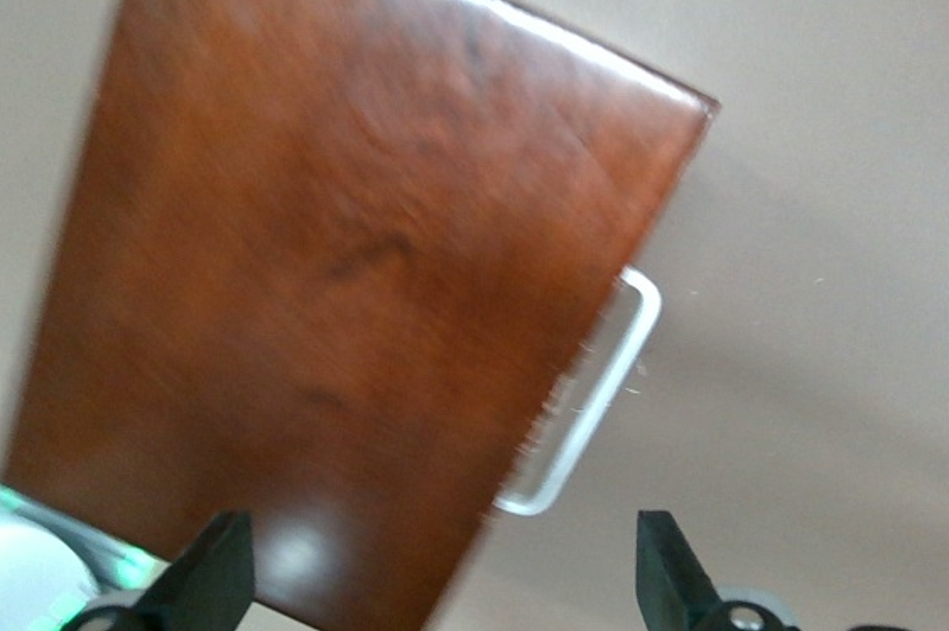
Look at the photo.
the handle left-right relation to gripper: right
the handle offset from the jaw tips along pointing direction: 38.7 centimetres
